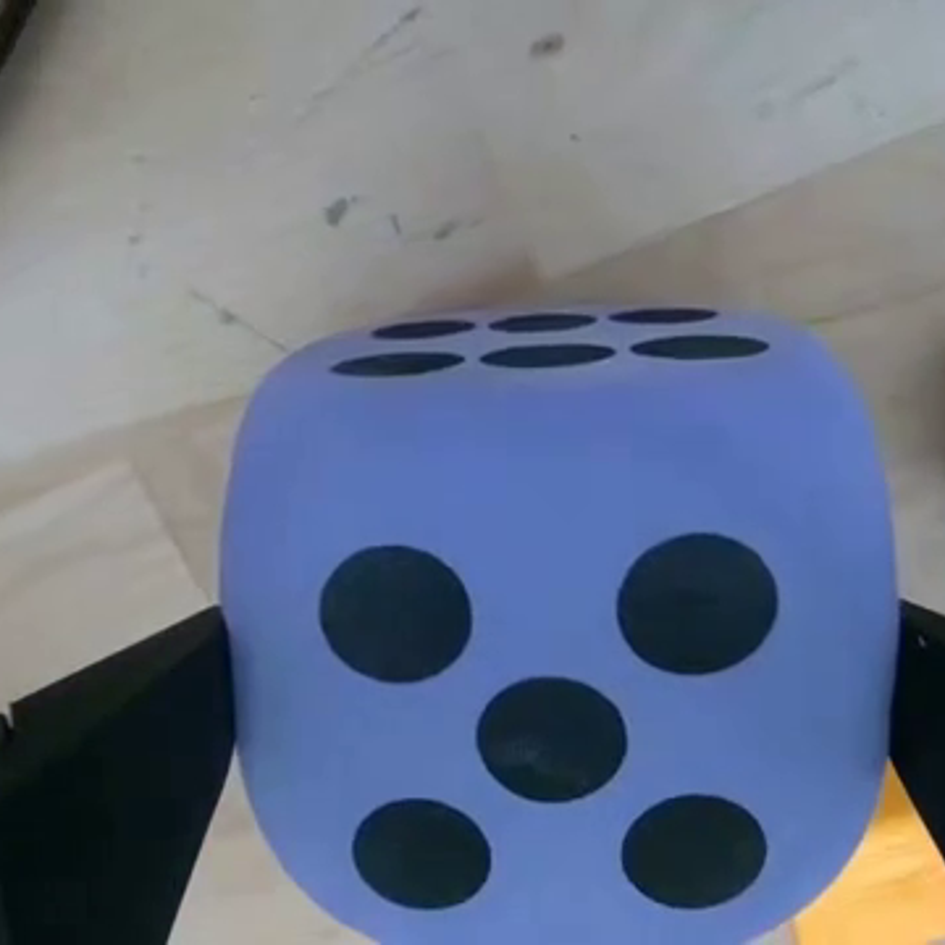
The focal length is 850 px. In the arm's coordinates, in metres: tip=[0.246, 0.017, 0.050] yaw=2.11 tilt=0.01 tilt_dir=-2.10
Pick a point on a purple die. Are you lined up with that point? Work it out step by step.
Purple die: pixel (560, 581)
Where the gripper would land: (550, 629)
Offset right in the image ≈ -0.001 m
Offset up in the image ≈ 0.016 m
Image right, in the arm's axes = (cos(yaw), sin(yaw)) = (cos(2.11), sin(2.11)) = (-0.513, 0.858)
Image up, in the arm's axes = (-sin(yaw), cos(yaw)) = (-0.858, -0.513)
Move = offset right * image right + offset up * image up = -0.001 * (-0.513, 0.858) + 0.016 * (-0.858, -0.513) = (-0.013, -0.009) m
Target = tip + move = (0.246, 0.017) + (-0.013, -0.009) = (0.233, 0.008) m
Distance to move = sqrt((-0.013)^2 + (-0.009)^2) = 0.016 m
Lined up (within 0.02 m)? 0.016 < 0.02, so yes
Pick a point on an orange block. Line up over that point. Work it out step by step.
Orange block: pixel (893, 904)
Where the gripper would land: (550, 629)
Offset right in the image ≈ 0.066 m
Offset up in the image ≈ -0.071 m
Image right, in the arm's axes = (cos(yaw), sin(yaw)) = (cos(2.11), sin(2.11)) = (-0.513, 0.858)
Image up, in the arm's axes = (-sin(yaw), cos(yaw)) = (-0.858, -0.513)
Move = offset right * image right + offset up * image up = 0.066 * (-0.513, 0.858) + (-0.071) * (-0.858, -0.513) = (0.027, 0.093) m
Target = tip + move = (0.246, 0.017) + (0.027, 0.093) = (0.273, 0.110) m
Distance to move = sqrt(0.027^2 + 0.093^2) = 0.097 m
Already lined up (within 0.02 m)? 0.097 >= 0.02, so no
